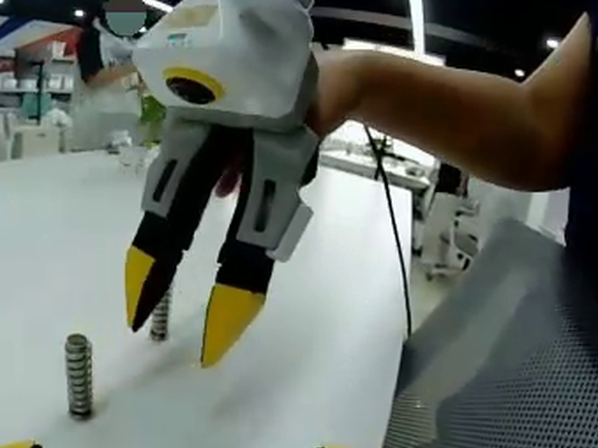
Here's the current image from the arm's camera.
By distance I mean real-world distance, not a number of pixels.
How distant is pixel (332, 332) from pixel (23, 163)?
106.0 centimetres
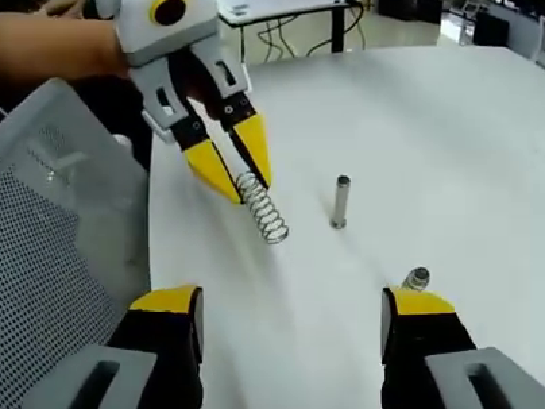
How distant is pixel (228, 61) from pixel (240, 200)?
10.4 centimetres
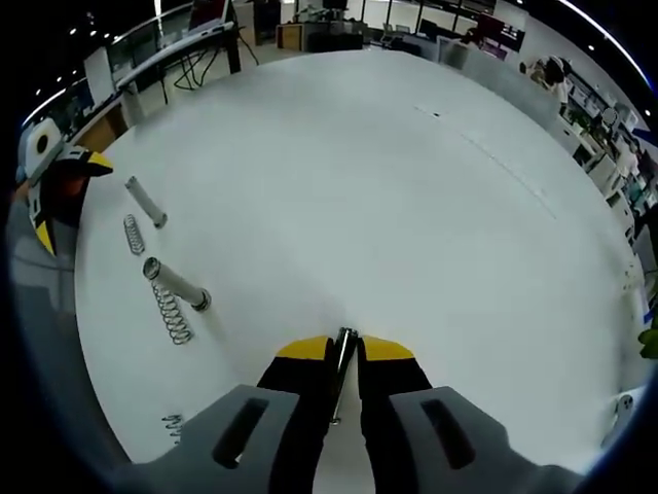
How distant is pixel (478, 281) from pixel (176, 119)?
49.6 centimetres
